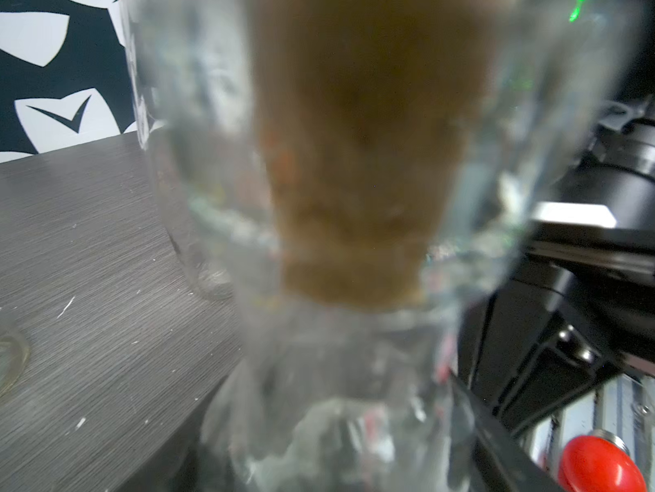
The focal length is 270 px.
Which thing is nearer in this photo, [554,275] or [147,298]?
[554,275]

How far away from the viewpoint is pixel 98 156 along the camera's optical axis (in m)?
0.468

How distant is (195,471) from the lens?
0.221ft

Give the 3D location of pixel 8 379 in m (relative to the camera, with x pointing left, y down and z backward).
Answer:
(0.260, 0.102, -0.235)

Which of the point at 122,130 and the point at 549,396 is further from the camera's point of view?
the point at 122,130

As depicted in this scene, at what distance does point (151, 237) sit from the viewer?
1.166 ft

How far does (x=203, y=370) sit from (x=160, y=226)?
8.19 inches

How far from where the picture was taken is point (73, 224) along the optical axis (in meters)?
0.358

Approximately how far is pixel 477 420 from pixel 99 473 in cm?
25.7

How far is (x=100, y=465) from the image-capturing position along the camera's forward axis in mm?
203

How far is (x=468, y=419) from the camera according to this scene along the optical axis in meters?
0.074

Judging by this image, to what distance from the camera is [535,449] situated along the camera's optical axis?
0.776 ft

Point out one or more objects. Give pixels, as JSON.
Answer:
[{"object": "bottle", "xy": [357, 365]}]

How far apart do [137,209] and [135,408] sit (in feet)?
0.848

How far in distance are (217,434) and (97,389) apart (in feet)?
0.794

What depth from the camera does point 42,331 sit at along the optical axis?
264 millimetres

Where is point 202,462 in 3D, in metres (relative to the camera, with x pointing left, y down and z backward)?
(0.029, 0.048, -0.067)
